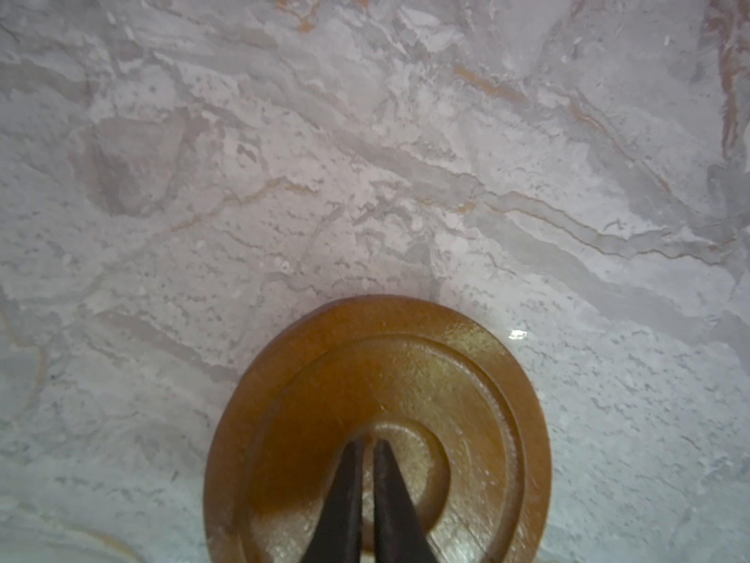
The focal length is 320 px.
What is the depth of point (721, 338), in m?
0.128
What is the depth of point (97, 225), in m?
0.096
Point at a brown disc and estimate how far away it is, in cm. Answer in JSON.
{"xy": [383, 366], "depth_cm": 9.8}
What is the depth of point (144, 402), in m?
0.098
